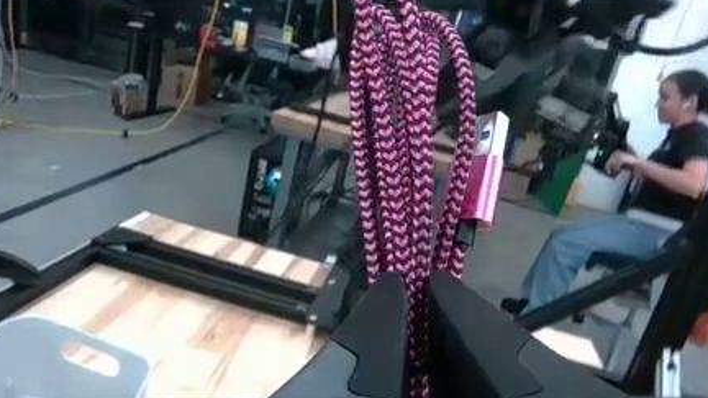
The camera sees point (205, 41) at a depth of 424 cm.
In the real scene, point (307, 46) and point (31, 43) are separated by 263 cm, point to point.
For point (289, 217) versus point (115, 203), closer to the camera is point (289, 217).
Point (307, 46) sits 436 cm from the camera.
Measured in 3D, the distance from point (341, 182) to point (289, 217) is 82 cm.
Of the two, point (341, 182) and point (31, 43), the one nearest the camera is point (341, 182).
